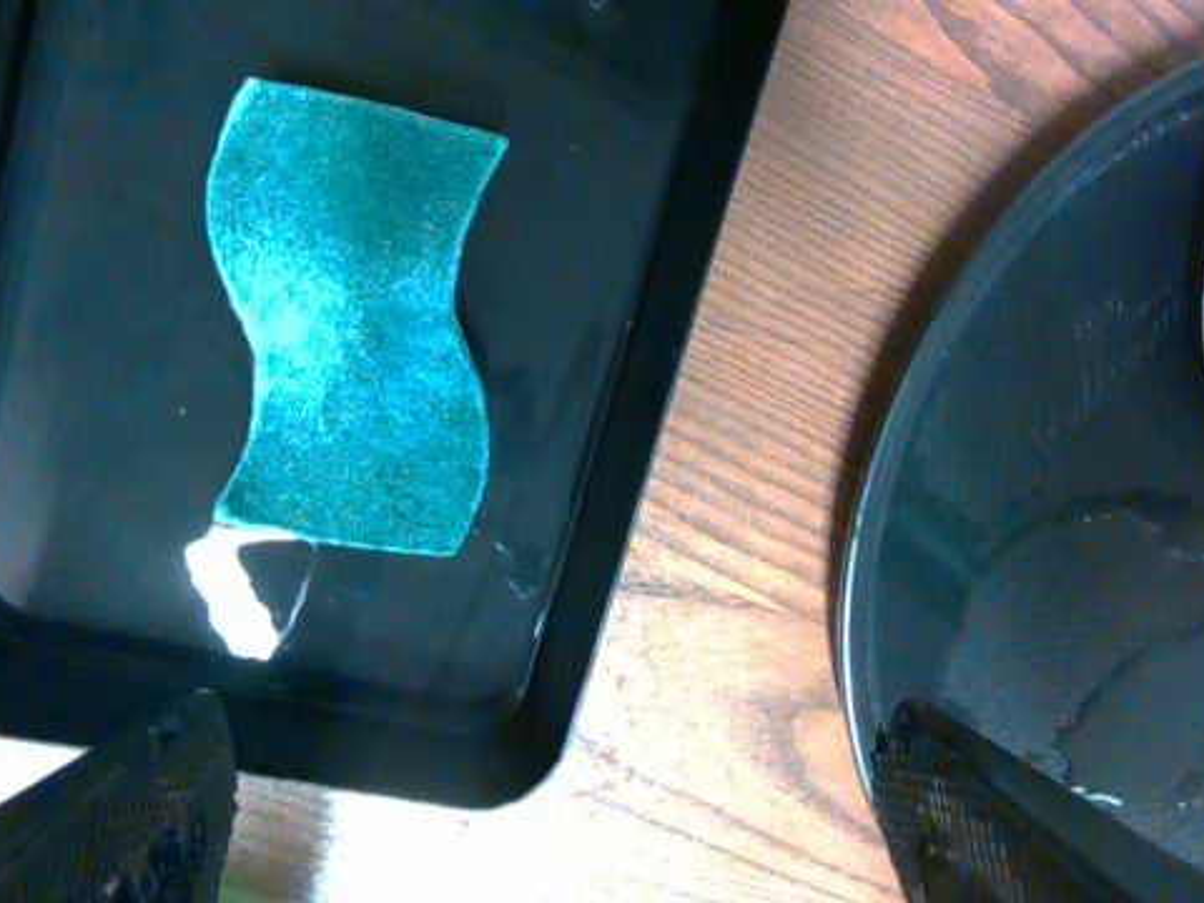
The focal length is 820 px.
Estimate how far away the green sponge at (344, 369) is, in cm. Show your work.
Real size ≈ 11.2 cm
Opposite edges: (335, 542), (360, 101)
Size in pixels = √((360 - 335)² + (542 - 101)²) = 442 px
Depth = focal length · real size / size in pixels = 820 · 11.2 / 442 = 20.8 cm
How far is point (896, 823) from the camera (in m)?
0.09
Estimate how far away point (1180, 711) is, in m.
0.31
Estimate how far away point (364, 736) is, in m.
0.24
